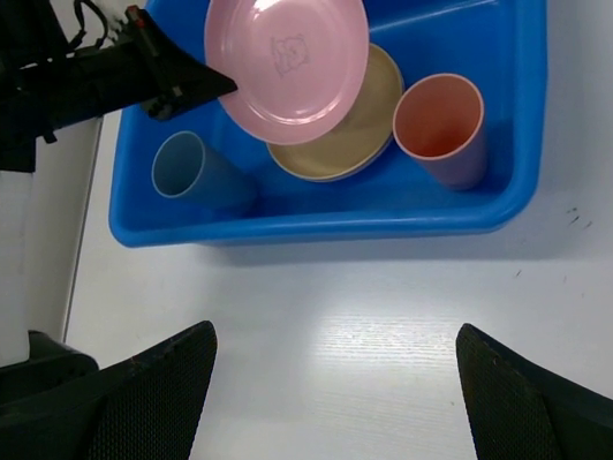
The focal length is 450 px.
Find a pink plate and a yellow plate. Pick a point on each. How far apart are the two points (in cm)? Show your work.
Pink plate: at (294, 54), depth ≈ 50.2 cm
Yellow plate: at (350, 146), depth ≈ 58.7 cm
Offset in the image plane ≈ 10.2 cm
Depth offset = 58.7 - 50.2 = 8.5 cm
Distance = sqrt(offset in the image plane^2 + depth offset^2) = sqrt(10.2^2 + 8.5^2) = 13.3 cm
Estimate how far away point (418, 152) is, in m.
0.466
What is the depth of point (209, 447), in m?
0.622
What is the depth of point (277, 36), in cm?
50.3
